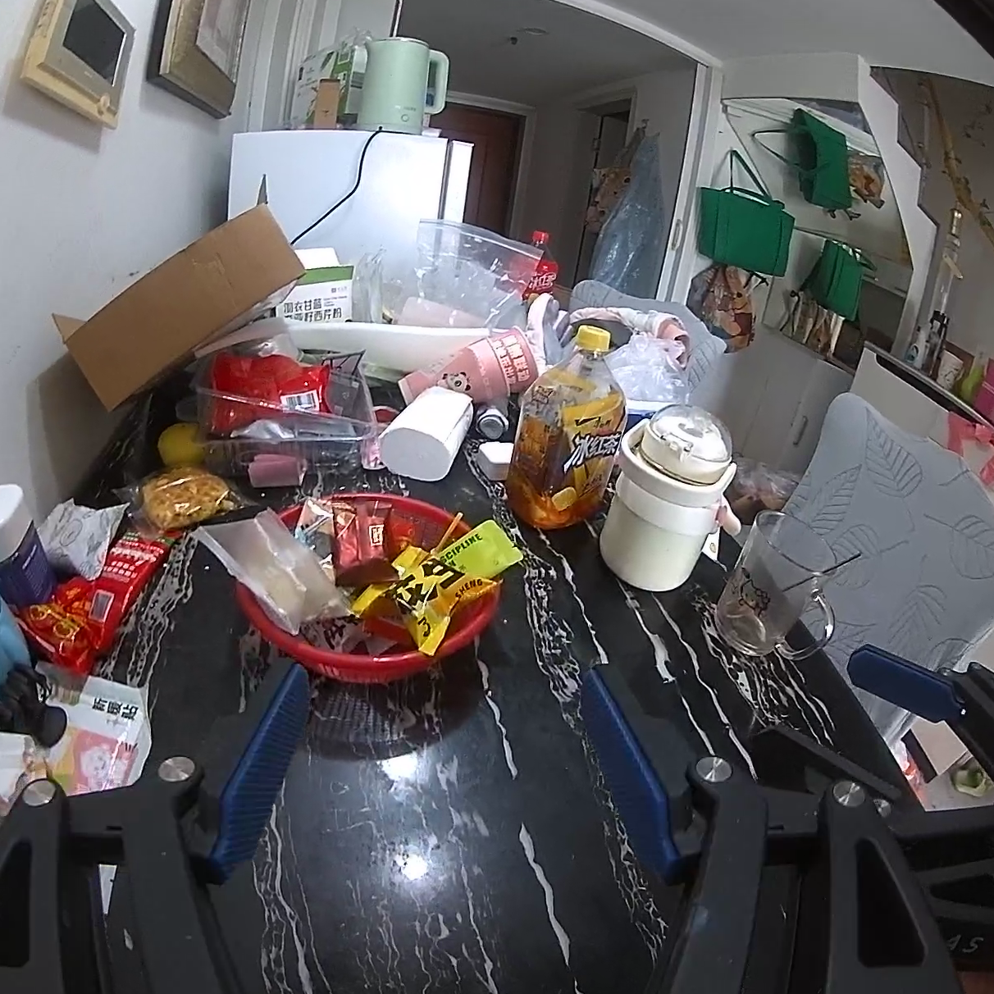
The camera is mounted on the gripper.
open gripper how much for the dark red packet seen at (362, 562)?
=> ~1.4 in
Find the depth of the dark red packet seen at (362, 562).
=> ~12.7 in
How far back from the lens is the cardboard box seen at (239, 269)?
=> ~15.4 in
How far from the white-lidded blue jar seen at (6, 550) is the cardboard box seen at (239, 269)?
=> ~12.4 in
